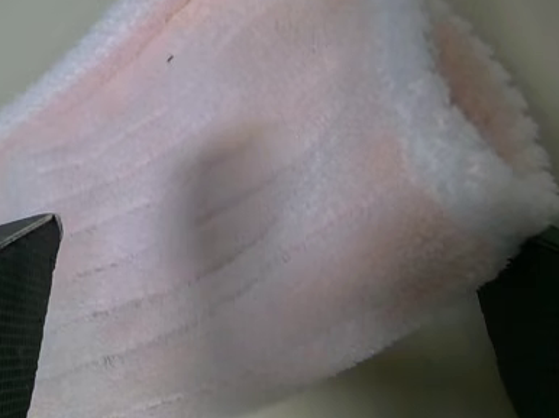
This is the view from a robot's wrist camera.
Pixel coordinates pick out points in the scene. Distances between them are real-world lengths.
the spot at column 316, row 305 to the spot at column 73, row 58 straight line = 11.2 centimeters
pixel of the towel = column 228, row 198
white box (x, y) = not visible
